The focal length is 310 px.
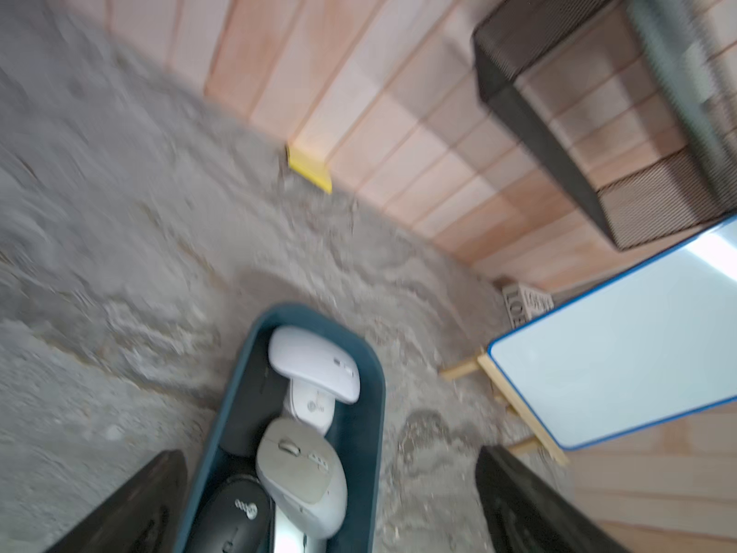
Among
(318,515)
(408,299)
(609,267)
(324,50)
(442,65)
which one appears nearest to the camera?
(318,515)

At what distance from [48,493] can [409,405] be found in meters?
0.380

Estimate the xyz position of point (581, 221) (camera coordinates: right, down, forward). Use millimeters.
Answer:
(397, -96, 644)

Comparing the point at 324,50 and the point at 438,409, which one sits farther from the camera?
the point at 438,409

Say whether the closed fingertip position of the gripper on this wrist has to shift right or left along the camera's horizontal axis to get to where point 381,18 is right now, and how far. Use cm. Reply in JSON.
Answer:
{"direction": "right", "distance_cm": 2.3}

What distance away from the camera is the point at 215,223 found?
34.1 centimetres

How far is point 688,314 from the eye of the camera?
0.411 m

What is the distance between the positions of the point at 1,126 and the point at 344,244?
0.378 m

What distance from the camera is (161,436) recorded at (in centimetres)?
24.0

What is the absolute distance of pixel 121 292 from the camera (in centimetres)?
25.5

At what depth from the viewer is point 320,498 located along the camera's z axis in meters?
0.270

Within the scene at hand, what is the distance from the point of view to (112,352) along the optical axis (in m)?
0.236

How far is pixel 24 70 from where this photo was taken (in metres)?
0.263

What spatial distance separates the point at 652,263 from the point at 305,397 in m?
0.420

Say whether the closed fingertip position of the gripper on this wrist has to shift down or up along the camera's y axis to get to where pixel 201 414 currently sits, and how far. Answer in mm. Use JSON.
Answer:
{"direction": "down", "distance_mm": 67}

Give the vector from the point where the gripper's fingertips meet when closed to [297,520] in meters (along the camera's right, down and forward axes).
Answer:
(-0.051, 0.149, 0.170)

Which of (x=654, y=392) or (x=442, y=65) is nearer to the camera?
(x=442, y=65)

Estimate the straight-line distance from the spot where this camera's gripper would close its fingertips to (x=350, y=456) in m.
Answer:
0.263

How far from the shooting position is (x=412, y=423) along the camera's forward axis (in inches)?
17.16

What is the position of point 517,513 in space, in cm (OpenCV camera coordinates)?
(3.5, 5.3, 7.8)

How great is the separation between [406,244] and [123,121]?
44.5 cm

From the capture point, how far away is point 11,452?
179 millimetres

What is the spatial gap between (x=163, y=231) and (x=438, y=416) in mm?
434

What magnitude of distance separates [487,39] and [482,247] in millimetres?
385

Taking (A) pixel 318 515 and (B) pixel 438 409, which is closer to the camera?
(A) pixel 318 515

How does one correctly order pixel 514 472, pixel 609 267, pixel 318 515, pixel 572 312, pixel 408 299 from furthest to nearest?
pixel 609 267
pixel 408 299
pixel 572 312
pixel 318 515
pixel 514 472

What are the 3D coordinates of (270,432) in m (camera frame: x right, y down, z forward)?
(-0.090, 0.133, 0.269)
